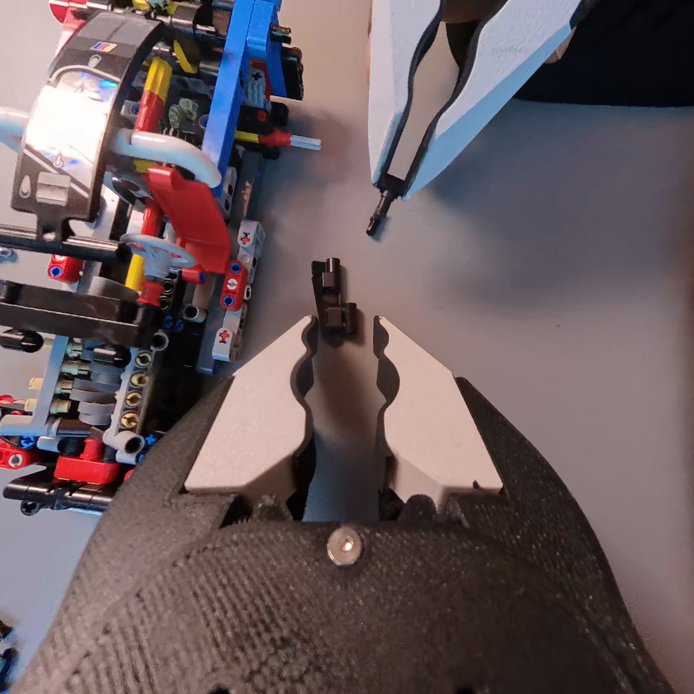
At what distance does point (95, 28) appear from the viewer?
0.329 feet

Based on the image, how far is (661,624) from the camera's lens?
0.14 metres

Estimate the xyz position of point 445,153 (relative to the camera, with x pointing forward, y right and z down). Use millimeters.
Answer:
(107, 36, -71)

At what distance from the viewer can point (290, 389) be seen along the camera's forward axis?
0.09 metres

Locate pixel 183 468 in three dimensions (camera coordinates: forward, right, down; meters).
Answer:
(0.067, -0.037, 0.028)

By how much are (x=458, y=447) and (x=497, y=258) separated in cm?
12.9

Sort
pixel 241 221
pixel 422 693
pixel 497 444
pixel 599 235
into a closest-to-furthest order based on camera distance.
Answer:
pixel 422 693, pixel 497 444, pixel 241 221, pixel 599 235

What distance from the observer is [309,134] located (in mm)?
167

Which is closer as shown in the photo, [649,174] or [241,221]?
[241,221]

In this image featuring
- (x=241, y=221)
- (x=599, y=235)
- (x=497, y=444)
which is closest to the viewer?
(x=497, y=444)

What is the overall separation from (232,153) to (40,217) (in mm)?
88

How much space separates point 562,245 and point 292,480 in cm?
18.6

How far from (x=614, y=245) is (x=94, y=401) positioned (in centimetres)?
26.9

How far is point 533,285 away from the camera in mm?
161

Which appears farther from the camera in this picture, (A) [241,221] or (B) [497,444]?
(A) [241,221]

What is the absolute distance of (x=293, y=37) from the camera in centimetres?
17.3

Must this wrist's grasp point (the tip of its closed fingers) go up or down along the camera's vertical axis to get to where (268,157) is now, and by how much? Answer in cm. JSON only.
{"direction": "up", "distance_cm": 8.9}

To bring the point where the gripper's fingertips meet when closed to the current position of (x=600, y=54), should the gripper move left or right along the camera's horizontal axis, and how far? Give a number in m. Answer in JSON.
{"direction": "right", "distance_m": 0.135}

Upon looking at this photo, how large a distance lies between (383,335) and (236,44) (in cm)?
13.3

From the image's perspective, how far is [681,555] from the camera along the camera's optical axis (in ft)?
0.48

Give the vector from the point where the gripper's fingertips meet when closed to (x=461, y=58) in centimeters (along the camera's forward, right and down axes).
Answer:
(1.6, 6.6, -15.2)

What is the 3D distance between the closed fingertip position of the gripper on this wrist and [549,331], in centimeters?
11.1

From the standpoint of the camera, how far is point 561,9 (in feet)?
0.28

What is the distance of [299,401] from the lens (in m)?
0.09

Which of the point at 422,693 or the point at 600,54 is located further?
the point at 600,54

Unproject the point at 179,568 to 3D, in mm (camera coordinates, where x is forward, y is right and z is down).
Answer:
(47, -27, 36)

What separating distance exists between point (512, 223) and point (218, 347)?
17.2 centimetres
